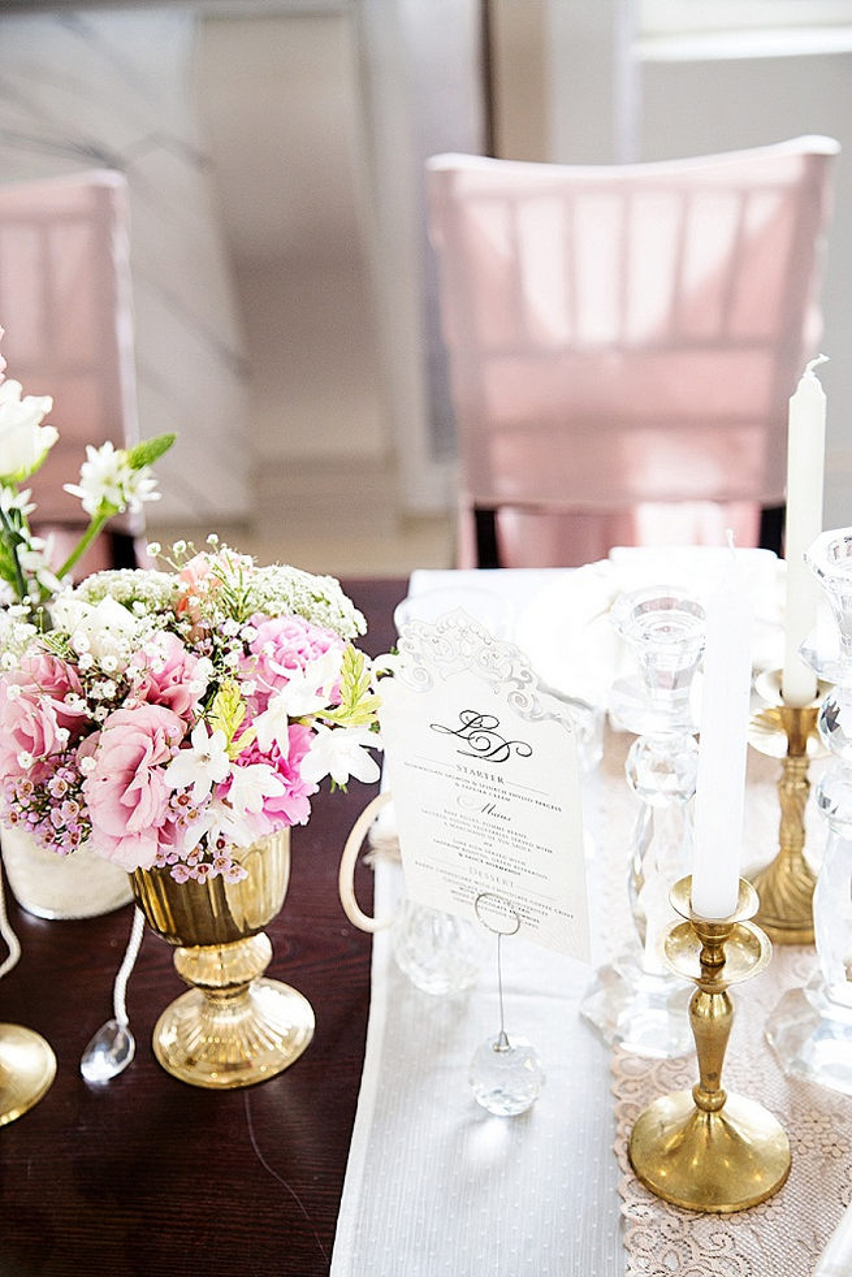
* **the pink chair cover at (626, 341) breadth:** 40.3 cm
* **true width of the gold candlestick holder at (705, 1115):** 6.2 cm
* **d(the white taper candle at (723, 749), the pink chair cover at (626, 341)):** 102.8 cm
* **the gold candlestick holder at (705, 1115) to the printed menu card at (484, 782) dist:** 19.5 cm
